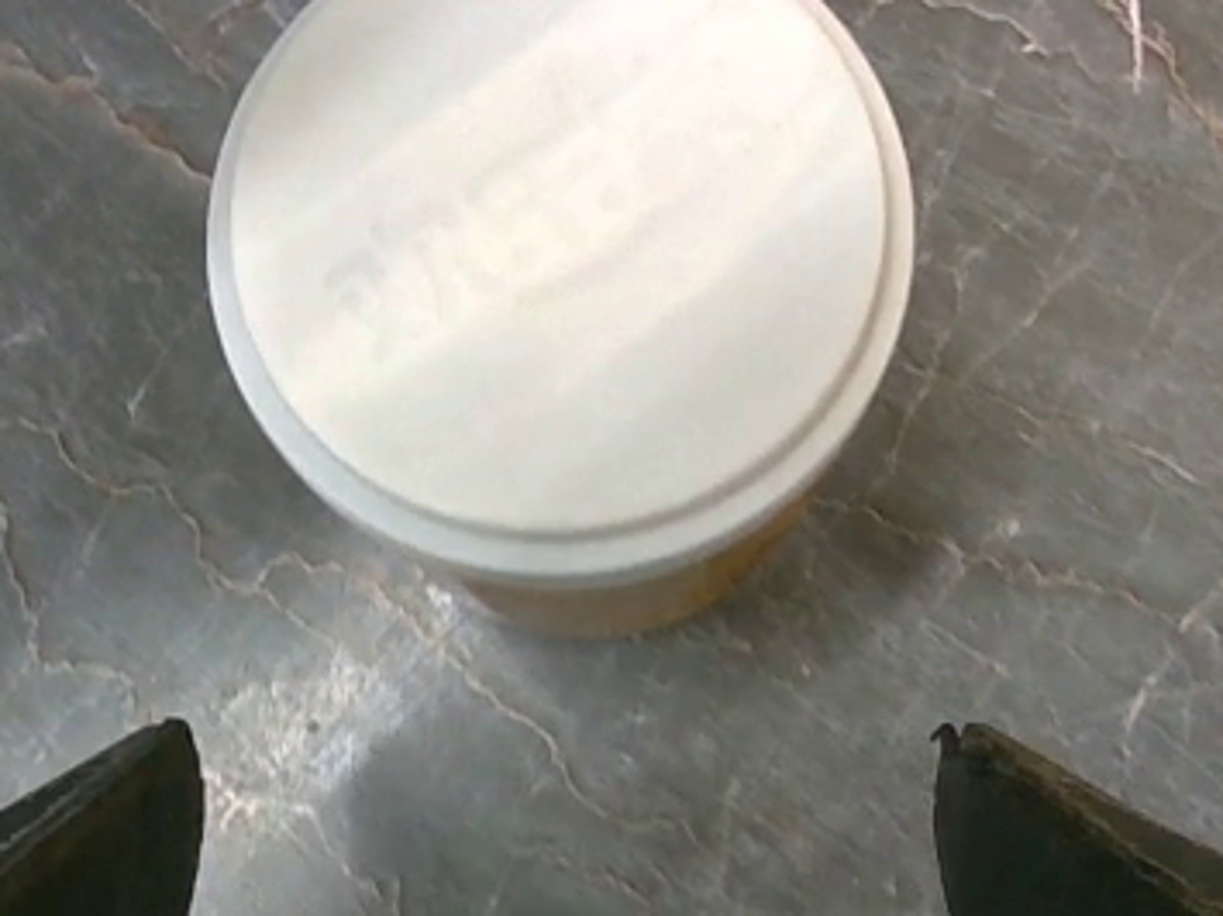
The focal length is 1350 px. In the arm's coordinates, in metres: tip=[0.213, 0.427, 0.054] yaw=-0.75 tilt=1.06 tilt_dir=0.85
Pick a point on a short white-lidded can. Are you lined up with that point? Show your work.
Short white-lidded can: pixel (559, 242)
Going straight down, the gripper lands at: (579, 785)
Error right in the picture: about 0.002 m
Error up in the picture: about 0.044 m
Picture right, in the arm's axes = (cos(yaw), sin(yaw)) = (cos(-0.75), sin(-0.75)) = (0.732, -0.682)
Picture up, in the arm's axes = (-sin(yaw), cos(yaw)) = (0.682, 0.732)
Move = error right * picture right + error up * picture up = 0.002 * (0.732, -0.682) + 0.044 * (0.682, 0.732) = (0.031, 0.031) m
Goal = tip + move = (0.213, 0.427) + (0.031, 0.031) = (0.244, 0.458) m
Distance to move = sqrt(0.031^2 + 0.031^2) = 0.044 m
Lined up (within 0.02 m)? 0.044 >= 0.02, so no
